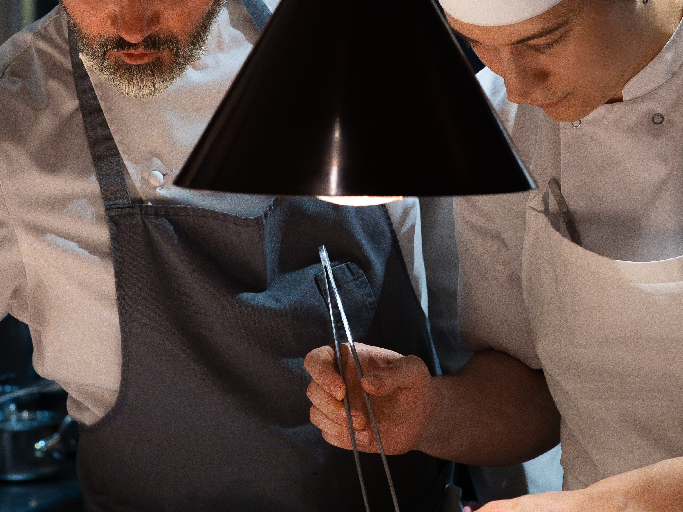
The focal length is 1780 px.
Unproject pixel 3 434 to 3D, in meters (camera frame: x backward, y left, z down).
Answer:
(-3.41, 0.65, 0.35)

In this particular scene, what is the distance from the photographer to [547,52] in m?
2.01

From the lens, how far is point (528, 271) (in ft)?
7.19

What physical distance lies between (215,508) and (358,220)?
1.35 ft

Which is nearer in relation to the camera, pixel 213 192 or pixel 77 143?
pixel 213 192

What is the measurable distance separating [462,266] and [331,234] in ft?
0.57

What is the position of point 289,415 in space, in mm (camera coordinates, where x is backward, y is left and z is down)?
(-2259, 66, 200)

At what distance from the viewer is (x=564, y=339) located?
2153 millimetres

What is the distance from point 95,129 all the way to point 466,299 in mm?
528

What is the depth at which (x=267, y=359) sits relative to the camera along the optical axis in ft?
7.40

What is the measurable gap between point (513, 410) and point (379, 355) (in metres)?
0.26

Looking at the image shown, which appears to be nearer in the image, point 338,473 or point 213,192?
point 213,192

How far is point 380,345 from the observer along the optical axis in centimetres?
233

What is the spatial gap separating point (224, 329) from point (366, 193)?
88 cm

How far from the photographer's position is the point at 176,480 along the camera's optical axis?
7.37ft

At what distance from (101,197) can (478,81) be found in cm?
84

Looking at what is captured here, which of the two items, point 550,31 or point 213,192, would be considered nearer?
point 213,192

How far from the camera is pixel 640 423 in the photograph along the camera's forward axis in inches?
83.5

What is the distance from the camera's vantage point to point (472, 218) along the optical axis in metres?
2.24

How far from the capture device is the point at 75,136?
2323mm

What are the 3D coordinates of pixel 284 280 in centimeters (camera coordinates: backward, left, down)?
(-227, 7, 3)
